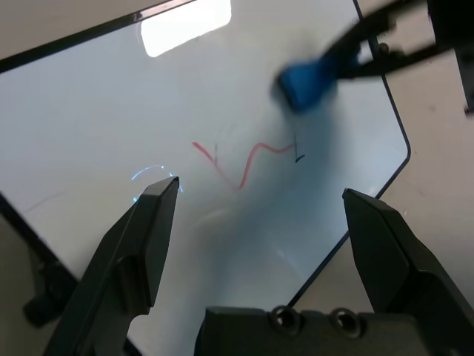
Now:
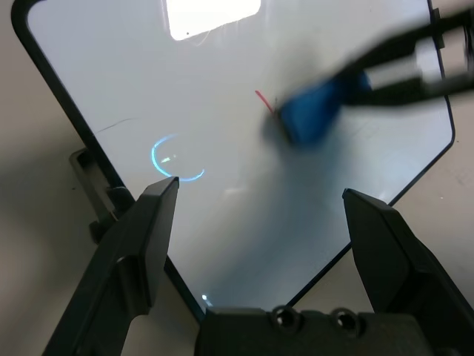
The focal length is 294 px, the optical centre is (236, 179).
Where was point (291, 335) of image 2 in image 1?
on the gripper
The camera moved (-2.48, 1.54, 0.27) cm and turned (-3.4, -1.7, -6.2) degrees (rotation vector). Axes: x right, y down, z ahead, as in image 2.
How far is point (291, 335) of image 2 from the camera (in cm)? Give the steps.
Match in image 1: it moves with the camera, so can't triangulate
Depth by eye ≈ 5.6 cm
